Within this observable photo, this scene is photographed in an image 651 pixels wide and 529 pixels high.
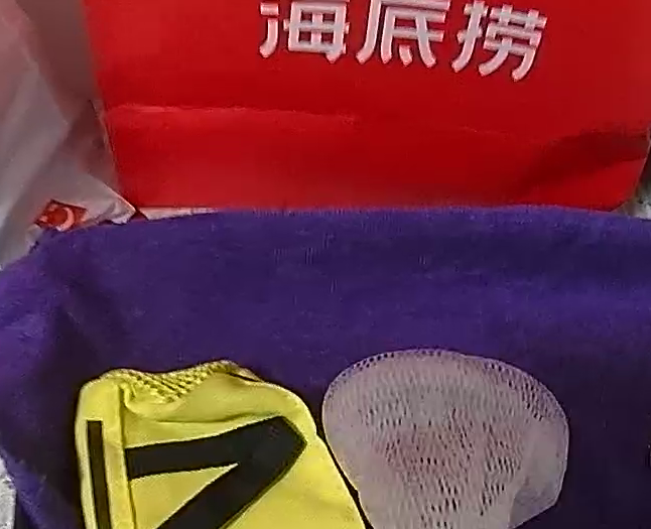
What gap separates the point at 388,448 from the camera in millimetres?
99

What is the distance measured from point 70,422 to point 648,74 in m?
0.23

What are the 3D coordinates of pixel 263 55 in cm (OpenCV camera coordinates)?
(-2.4, -7.5, 21.3)

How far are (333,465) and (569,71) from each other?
16.0 centimetres

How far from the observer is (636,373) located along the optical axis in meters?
0.21

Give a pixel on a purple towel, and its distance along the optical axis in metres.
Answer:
(530, 294), 0.229 metres

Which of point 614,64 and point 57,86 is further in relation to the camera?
point 57,86

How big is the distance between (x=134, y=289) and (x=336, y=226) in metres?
0.07

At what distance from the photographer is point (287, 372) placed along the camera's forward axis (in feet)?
0.68

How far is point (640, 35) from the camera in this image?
0.19 meters

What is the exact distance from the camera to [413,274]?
22.1 cm

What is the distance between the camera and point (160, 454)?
6.47 inches

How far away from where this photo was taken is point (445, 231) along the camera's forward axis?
217 mm

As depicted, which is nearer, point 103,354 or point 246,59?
point 103,354

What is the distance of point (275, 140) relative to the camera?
0.24 m

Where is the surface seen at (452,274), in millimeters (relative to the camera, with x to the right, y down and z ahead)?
(46, 3, 224)

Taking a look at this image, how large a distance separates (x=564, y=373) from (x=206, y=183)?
163 millimetres

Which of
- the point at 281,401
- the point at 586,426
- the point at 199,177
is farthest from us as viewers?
the point at 199,177

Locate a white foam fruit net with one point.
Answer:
(445, 454)
